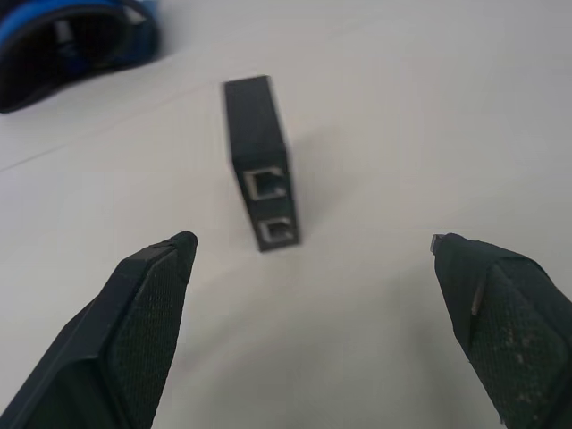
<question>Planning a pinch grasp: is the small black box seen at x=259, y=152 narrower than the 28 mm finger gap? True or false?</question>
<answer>True.</answer>
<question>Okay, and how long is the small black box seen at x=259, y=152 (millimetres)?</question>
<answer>68 mm.</answer>
